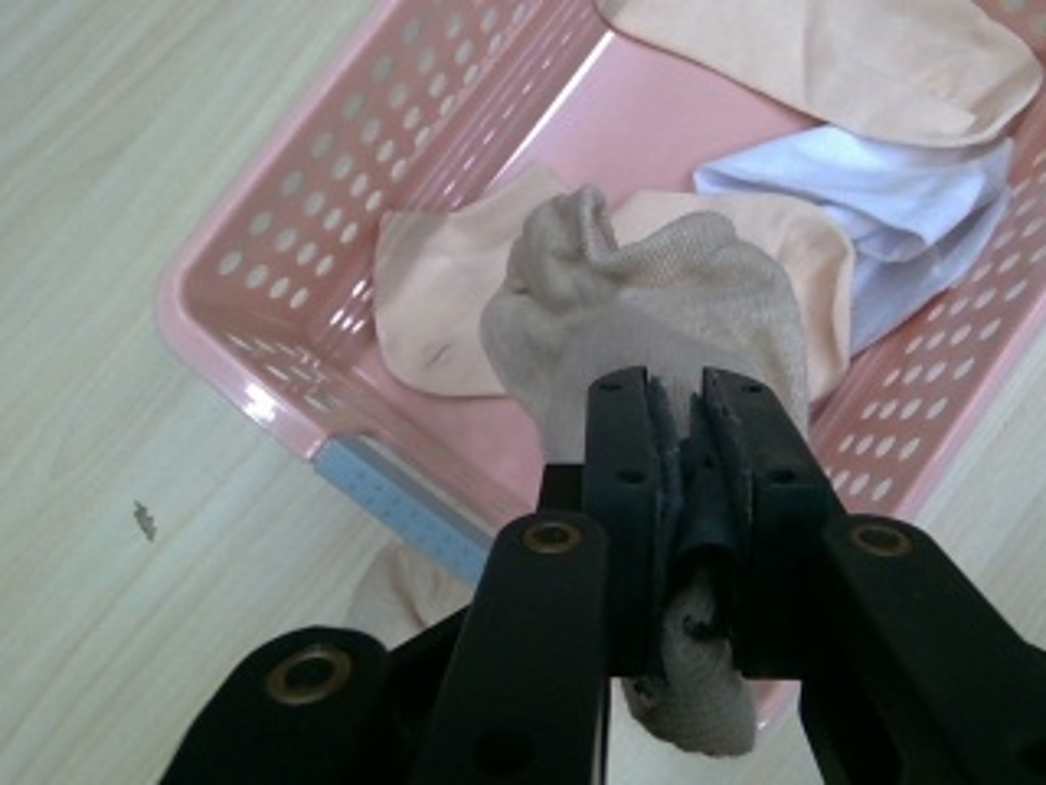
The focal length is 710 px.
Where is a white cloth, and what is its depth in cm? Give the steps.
Pixel: (916, 201)
Edges: (819, 128), (960, 279)
Apparent size = √((960 − 819)² + (279 − 128)²) = 207 px
True size ≈ 8.0 cm
Depth = focal length × true size / apparent size = 710 × 8.0 / 207 = 27.4 cm
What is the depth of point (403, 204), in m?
0.273
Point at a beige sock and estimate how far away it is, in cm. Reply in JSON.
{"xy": [907, 70], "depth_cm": 28.3}
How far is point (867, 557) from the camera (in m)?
0.071
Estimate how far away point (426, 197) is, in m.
0.277
